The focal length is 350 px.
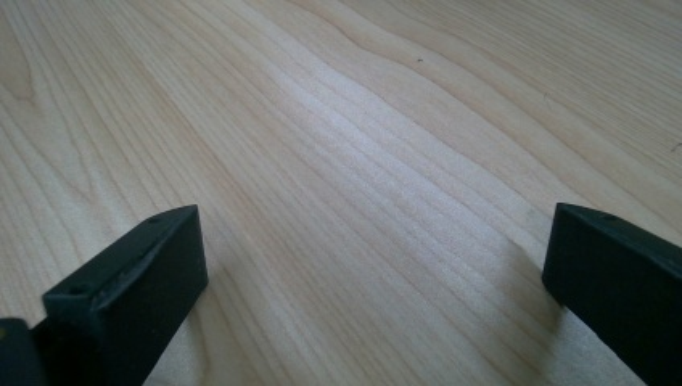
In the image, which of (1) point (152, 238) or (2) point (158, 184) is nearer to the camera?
(1) point (152, 238)

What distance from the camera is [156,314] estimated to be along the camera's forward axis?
6.5 centimetres

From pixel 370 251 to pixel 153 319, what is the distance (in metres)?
0.056

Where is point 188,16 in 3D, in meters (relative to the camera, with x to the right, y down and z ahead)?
(-0.062, -0.072, 0.143)

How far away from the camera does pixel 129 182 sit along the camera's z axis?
0.357 feet

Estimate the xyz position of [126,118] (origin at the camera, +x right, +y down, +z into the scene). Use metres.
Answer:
(-0.074, -0.026, 0.120)

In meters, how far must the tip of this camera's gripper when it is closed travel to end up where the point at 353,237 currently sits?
0.014

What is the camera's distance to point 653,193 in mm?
108

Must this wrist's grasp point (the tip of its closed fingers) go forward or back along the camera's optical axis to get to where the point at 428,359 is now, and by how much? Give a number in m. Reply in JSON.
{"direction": "back", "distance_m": 0.025}

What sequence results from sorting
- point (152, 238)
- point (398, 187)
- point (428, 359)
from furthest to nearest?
point (398, 187)
point (428, 359)
point (152, 238)

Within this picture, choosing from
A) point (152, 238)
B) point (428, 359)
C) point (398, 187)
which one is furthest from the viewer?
point (398, 187)

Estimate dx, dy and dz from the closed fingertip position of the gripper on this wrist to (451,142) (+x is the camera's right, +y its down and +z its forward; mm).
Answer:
(28, -23, 3)

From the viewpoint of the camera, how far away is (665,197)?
0.354 feet

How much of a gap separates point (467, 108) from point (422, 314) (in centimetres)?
7.2

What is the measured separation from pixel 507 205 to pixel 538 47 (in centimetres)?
7.3

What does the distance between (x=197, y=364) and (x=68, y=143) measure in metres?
0.086

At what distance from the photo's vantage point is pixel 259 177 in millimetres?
109

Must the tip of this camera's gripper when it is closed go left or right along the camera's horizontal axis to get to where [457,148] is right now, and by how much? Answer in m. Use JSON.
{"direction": "right", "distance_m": 0.029}

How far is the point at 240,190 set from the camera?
0.351 feet

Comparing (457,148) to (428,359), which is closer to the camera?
(428,359)

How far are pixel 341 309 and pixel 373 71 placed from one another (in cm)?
8.4

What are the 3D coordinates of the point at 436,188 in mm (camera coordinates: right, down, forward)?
(30, -1, 107)

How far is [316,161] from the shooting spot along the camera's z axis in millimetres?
111

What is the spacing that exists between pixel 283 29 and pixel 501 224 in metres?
0.108

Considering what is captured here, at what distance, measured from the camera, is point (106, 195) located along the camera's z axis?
10.7 cm

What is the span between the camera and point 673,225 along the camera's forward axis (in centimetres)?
10.4

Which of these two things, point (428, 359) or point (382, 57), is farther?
point (382, 57)
